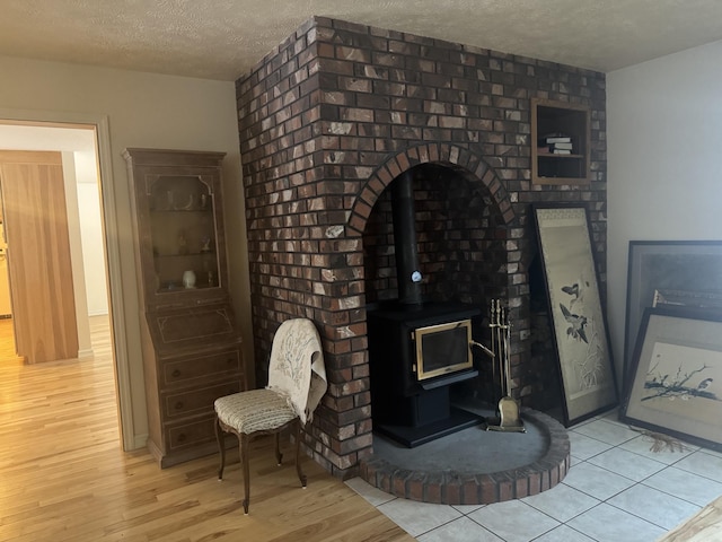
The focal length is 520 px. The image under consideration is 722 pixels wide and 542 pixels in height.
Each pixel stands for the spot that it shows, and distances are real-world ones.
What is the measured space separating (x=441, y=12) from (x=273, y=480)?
2.63 m

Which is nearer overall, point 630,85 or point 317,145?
point 317,145

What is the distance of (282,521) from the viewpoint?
247 centimetres

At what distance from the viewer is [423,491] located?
2.55 meters

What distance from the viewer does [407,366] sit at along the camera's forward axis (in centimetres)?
295

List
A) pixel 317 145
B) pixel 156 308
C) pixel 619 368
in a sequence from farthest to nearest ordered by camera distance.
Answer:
pixel 619 368 > pixel 156 308 > pixel 317 145

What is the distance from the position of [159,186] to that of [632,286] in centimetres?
330

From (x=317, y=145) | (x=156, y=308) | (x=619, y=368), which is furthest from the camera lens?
(x=619, y=368)

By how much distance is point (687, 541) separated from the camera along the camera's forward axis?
50.0 inches

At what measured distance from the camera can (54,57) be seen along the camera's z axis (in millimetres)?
3010

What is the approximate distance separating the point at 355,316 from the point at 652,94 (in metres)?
2.63

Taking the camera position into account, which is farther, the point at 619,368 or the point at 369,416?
the point at 619,368

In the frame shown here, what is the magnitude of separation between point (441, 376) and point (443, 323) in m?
0.32

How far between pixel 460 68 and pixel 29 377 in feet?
16.2

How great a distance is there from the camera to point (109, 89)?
3.25 m

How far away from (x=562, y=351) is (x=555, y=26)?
1982 millimetres

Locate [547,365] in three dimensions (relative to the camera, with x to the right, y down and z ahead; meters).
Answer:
(1.34, 0.68, 3.71)

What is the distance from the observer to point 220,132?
11.8ft

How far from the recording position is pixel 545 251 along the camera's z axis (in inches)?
135

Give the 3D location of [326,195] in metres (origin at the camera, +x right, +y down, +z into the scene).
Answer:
(-0.18, -0.39, 2.67)

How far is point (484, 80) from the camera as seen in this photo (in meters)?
3.19

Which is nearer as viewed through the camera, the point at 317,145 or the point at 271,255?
the point at 317,145

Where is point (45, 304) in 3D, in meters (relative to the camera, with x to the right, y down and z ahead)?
(-3.55, 0.38, 5.83)
